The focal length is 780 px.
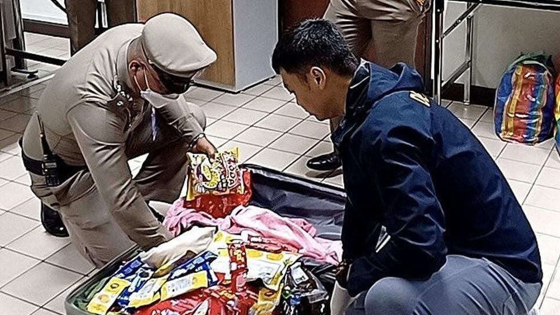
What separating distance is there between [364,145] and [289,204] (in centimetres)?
124

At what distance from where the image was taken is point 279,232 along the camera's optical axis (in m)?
2.56

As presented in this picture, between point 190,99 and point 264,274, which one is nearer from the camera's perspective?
point 264,274

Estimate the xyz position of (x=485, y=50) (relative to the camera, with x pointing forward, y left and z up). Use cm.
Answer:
(408, -107, 56)

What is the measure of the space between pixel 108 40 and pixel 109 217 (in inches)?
23.7

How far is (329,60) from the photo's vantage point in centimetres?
173

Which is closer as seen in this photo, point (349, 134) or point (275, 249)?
point (349, 134)

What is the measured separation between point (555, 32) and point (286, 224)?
6.58 ft

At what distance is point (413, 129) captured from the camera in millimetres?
1622

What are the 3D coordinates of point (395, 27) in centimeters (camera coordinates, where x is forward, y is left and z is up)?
(321, -47, 53)

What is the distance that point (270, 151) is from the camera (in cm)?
365

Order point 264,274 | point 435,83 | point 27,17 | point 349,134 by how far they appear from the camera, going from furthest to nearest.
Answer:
point 27,17, point 435,83, point 264,274, point 349,134

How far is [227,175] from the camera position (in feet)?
9.03

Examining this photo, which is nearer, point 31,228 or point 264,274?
point 264,274

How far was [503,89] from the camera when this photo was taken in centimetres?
374

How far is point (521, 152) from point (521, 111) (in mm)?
222

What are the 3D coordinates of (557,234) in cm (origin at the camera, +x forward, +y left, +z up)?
(286, -101, -28)

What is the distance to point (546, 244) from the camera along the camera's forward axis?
2.80 metres

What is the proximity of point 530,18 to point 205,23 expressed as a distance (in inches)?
68.3

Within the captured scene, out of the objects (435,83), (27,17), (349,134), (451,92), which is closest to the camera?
(349,134)

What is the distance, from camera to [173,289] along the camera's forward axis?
83.6 inches

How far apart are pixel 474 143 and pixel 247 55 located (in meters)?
2.84

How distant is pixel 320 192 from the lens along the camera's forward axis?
2.81 metres
